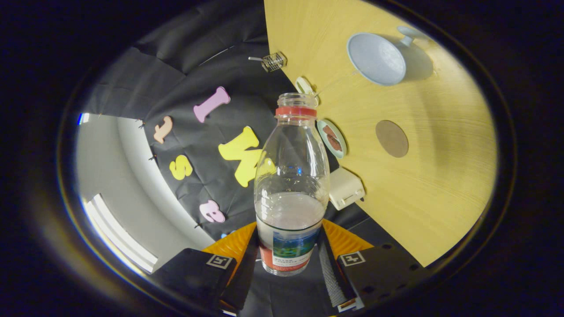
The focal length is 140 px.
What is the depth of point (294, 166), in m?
0.090
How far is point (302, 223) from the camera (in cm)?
9.3
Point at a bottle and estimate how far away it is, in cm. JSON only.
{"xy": [292, 166], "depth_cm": 9.0}
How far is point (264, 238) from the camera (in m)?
0.104
